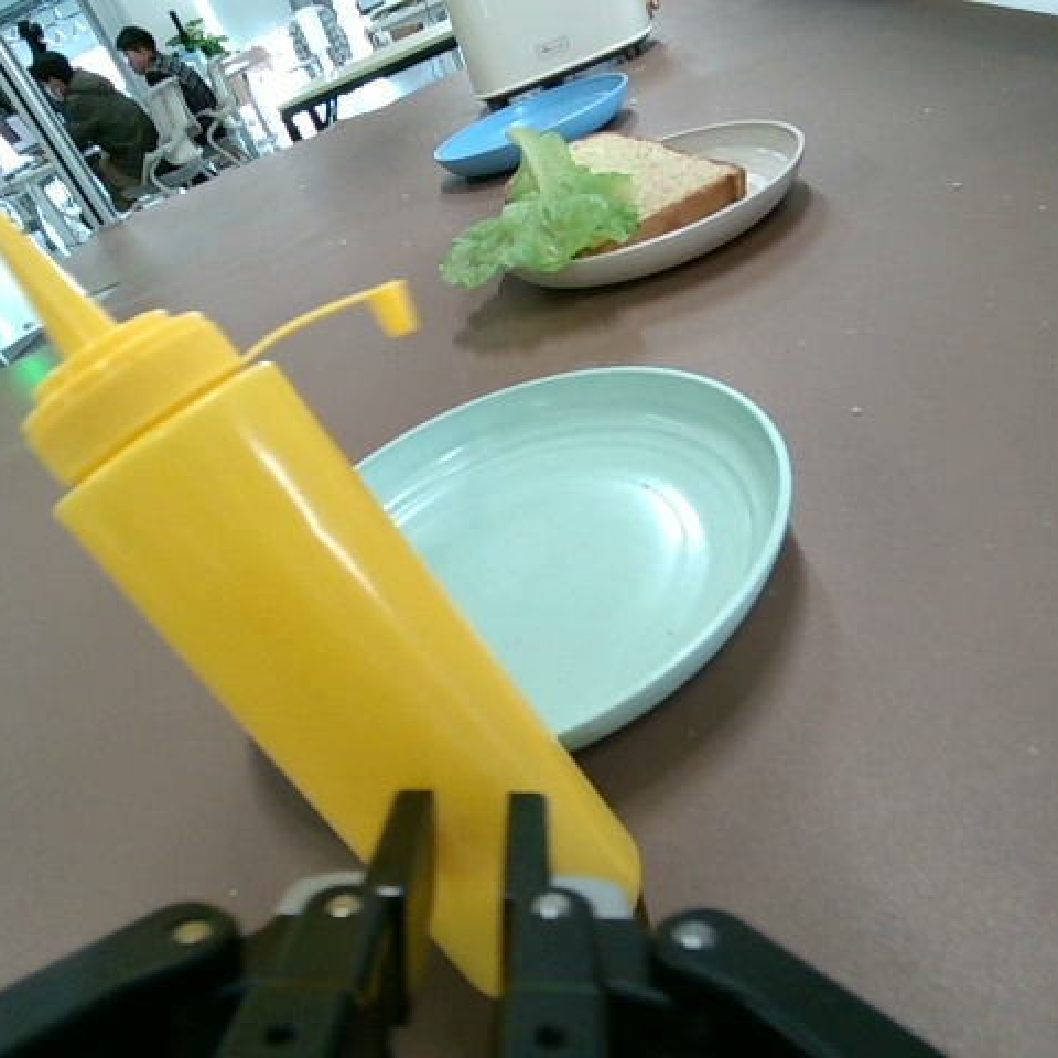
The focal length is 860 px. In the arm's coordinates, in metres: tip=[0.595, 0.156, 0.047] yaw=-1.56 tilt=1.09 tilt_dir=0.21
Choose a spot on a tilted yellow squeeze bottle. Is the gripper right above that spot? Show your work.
Tilted yellow squeeze bottle: pixel (292, 598)
Spot straight below the gripper: (472, 843)
Gap right in the image ≈ -0.012 m
Gap up in the image ≈ 0.017 m
Image right, in the arm's axes = (cos(yaw), sin(yaw)) = (cos(-1.56), sin(-1.56)) = (0.011, -1.000)
Image up, in the arm's axes = (-sin(yaw), cos(yaw)) = (1.000, 0.011)
Move = gap right × image right + gap up × image up = -0.012 × (0.011, -1.000) + 0.017 × (1.000, 0.011) = (0.017, 0.012) m
Goal = tip + move = (0.595, 0.156) + (0.017, 0.012) = (0.612, 0.168) m
Distance to move = √(0.017² + 0.012²) = 0.021 m
Lined up (within 0.02 m)? 0.021 ≥ 0.02, so no
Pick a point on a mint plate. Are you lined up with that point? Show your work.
Mint plate: pixel (591, 530)
Spot straight below the gripper: (472, 843)
Gap right in the image ≈ 0.022 m
Gap up in the image ≈ 0.148 m
Image right, in the arm's axes = (cos(yaw), sin(yaw)) = (cos(-1.56), sin(-1.56)) = (0.011, -1.000)
Image up, in the arm's axes = (-sin(yaw), cos(yaw)) = (1.000, 0.011)
Move = gap right × image right + gap up × image up = 0.022 × (0.011, -1.000) + 0.148 × (1.000, 0.011) = (0.148, -0.020) m
Goal = tip + move = (0.595, 0.156) + (0.148, -0.020) = (0.743, 0.136) m
Distance to move = √(0.148² + (-0.020)²) = 0.149 m
Lined up (within 0.02 m)? 0.149 ≥ 0.02, so no
